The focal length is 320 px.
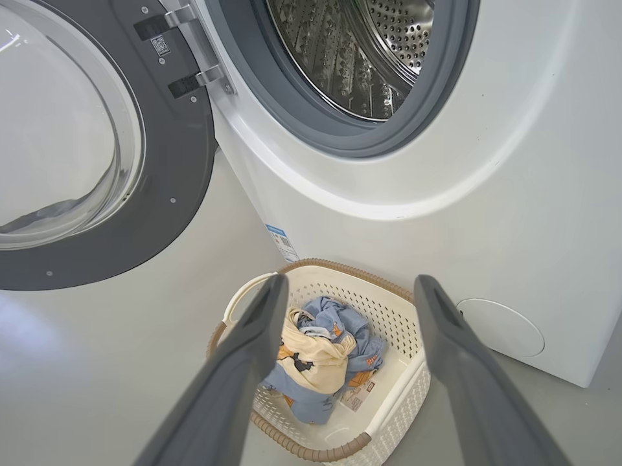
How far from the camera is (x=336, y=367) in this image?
1.352ft

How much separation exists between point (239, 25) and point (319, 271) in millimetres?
341

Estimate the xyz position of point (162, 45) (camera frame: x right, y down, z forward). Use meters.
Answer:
(-0.177, -0.224, 0.387)

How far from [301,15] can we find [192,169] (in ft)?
0.87

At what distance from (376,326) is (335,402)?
11.8 cm

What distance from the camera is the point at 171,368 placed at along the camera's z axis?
0.58 m

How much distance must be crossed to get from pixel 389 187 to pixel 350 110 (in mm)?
138

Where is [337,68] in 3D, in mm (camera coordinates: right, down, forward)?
(40, -244, 465)

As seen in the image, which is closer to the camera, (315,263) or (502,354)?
(502,354)

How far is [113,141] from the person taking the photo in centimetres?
40.4

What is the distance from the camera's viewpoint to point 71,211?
0.43m

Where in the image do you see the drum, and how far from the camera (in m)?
(348, 58), 0.482 m

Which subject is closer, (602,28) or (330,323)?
(602,28)

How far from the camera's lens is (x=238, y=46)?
37.6cm

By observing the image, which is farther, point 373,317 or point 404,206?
point 373,317

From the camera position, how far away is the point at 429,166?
29.6 centimetres

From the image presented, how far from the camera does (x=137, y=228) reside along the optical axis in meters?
0.47

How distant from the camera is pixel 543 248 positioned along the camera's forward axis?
0.795 feet
